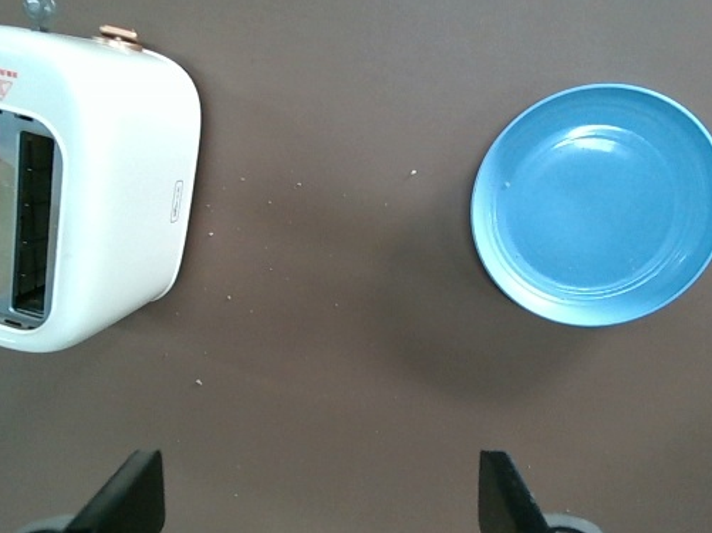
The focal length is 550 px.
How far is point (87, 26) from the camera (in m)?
0.492
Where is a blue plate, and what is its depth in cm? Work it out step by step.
Pixel: (601, 205)
Edges: (599, 84), (599, 326)
Apparent span = 326 − 84 = 242 px
Actual span ≈ 19.8 cm
Depth = focal length × actual span / apparent span = 550 × 19.8 / 242 = 45.0 cm
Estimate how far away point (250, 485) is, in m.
0.588
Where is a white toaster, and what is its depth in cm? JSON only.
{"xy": [98, 179], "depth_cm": 36.2}
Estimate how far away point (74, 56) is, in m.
0.348
